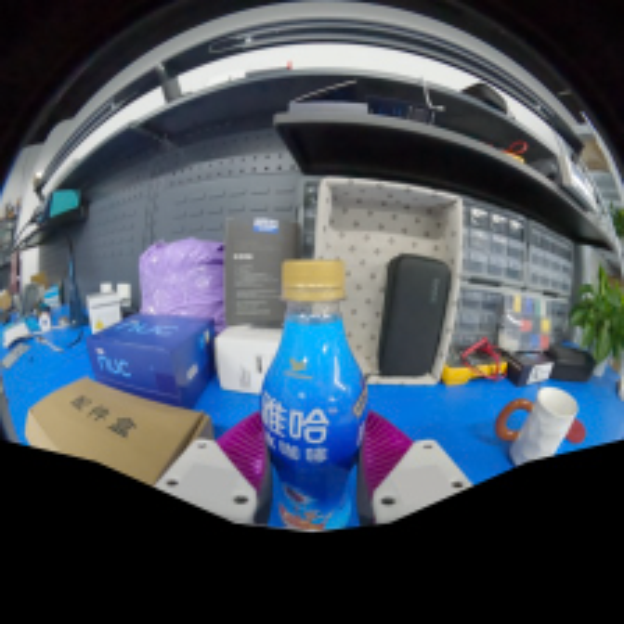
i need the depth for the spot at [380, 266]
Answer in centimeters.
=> Looks like 44.7 centimeters.
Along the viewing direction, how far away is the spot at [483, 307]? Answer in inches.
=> Depth: 18.1 inches.
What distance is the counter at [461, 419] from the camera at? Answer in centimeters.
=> Around 29.6 centimeters.
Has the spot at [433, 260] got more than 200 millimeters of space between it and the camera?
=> Yes
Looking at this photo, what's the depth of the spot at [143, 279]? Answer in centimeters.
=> 43.7 centimeters.
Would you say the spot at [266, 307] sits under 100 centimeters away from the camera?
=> Yes
